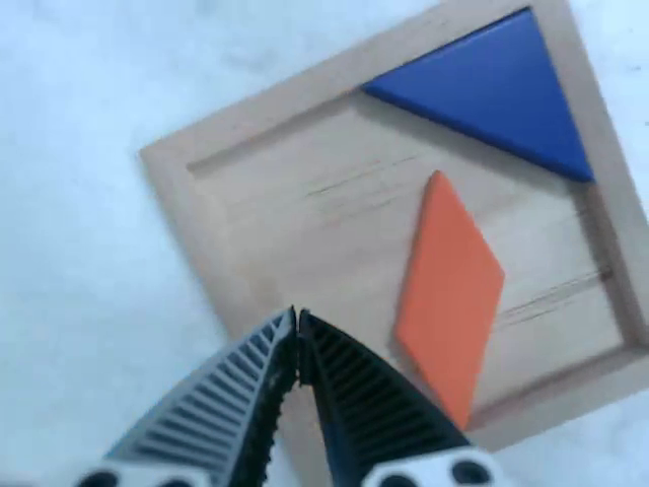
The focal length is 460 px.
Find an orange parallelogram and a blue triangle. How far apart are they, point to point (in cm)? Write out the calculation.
Orange parallelogram: pixel (447, 291), depth ~ 13.3 cm
Blue triangle: pixel (488, 86), depth ~ 12.0 cm
Offset across the image ~ 5.5 cm
Depth offset = 13.3 - 12.0 = 1.3 cm
Straight-line distance = sqrt(offset across the image**2 + depth offset**2) = sqrt(5.5**2 + 1.3**2) = 5.7 cm
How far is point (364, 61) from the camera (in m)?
0.120
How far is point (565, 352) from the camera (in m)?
0.136
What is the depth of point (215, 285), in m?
0.133
